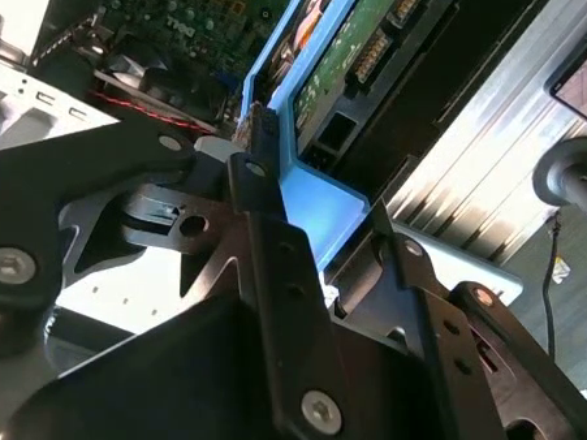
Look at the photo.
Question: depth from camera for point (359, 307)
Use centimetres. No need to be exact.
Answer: 13

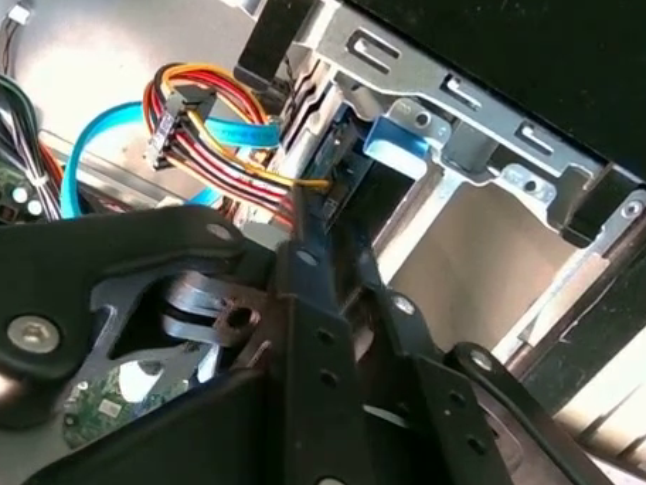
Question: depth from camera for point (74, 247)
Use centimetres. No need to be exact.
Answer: 9

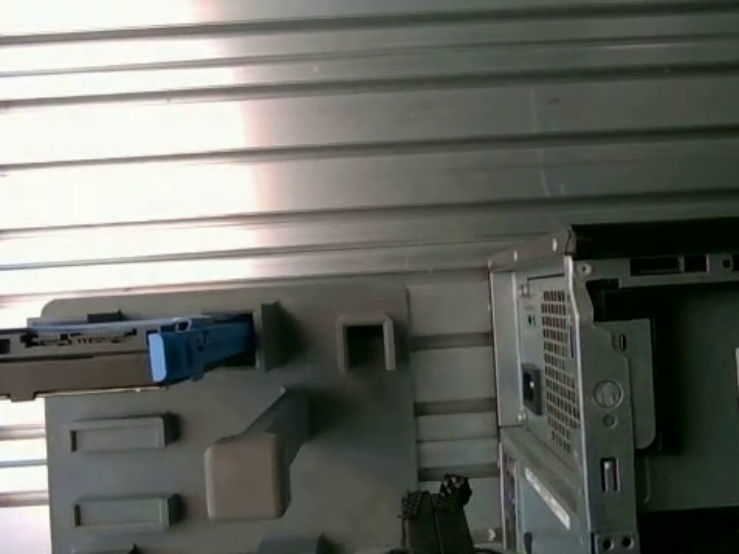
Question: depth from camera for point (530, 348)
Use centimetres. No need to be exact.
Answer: 33

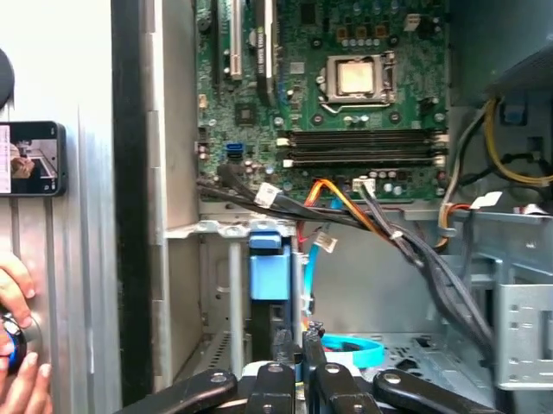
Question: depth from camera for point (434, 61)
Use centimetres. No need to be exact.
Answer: 33

